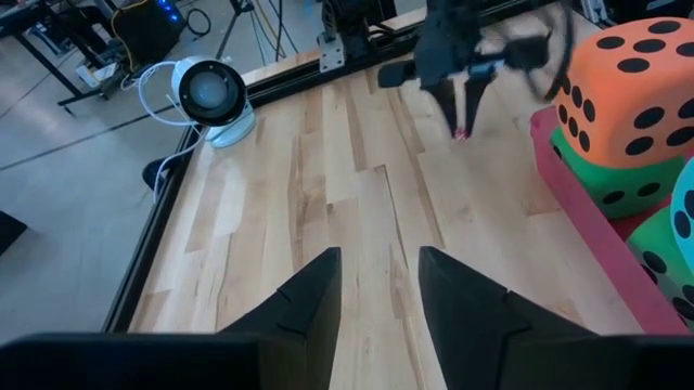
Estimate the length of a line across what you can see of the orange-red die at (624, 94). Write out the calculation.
True size ~ 10.1 cm
Edge pixels: (624, 25), (624, 167)
Size in the image = 167 - 25 = 142 px
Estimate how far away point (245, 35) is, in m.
3.694
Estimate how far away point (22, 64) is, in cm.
454.3
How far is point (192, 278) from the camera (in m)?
0.460
